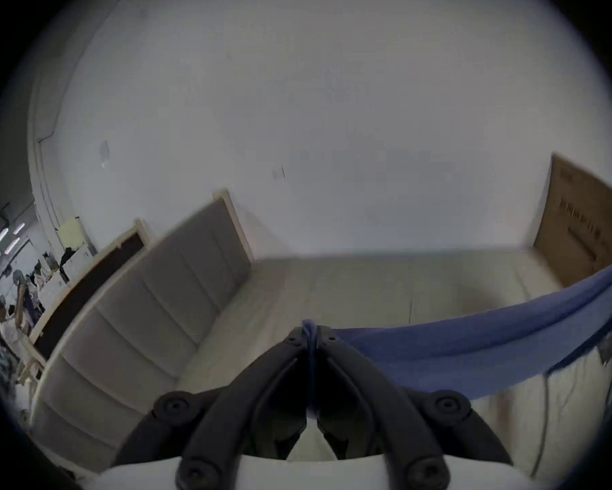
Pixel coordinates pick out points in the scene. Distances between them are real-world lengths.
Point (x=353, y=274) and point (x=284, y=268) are 294 mm apart.
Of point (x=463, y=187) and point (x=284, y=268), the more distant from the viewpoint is point (x=284, y=268).
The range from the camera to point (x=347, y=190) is 668 mm.
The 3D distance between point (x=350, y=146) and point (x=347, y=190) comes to 159 mm.
